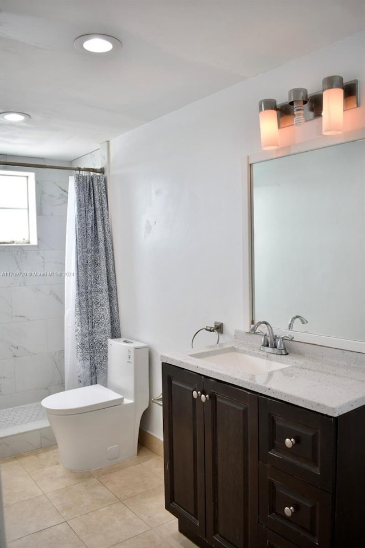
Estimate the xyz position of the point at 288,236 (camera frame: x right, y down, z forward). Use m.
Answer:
(0.52, -0.19, 2.23)

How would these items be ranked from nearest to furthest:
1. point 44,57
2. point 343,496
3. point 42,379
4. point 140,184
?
point 343,496 < point 44,57 < point 140,184 < point 42,379

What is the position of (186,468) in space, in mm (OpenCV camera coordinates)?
(18, 928, 2154)

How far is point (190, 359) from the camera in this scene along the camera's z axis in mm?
2133

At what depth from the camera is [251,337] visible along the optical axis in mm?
2406

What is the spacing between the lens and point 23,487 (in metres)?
2.86

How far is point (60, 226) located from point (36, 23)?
2.73m

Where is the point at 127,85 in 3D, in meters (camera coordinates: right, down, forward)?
(-0.30, -1.01, 2.42)

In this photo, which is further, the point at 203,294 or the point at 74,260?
the point at 74,260

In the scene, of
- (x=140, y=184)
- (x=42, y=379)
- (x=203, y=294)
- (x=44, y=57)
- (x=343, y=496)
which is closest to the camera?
(x=343, y=496)

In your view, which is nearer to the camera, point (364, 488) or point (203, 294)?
point (364, 488)

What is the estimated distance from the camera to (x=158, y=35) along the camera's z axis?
1854 mm

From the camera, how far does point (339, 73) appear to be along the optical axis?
1.94 m

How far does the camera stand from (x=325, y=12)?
5.56ft

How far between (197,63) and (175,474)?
200cm

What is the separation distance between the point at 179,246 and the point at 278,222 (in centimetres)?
85

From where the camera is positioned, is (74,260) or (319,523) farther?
(74,260)

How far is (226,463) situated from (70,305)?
81.8 inches

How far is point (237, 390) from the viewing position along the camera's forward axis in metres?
1.83

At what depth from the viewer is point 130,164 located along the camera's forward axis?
343 centimetres

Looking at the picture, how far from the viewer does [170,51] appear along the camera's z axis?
2.01 m

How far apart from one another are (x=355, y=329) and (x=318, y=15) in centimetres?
126

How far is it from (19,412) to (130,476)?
1.44 meters
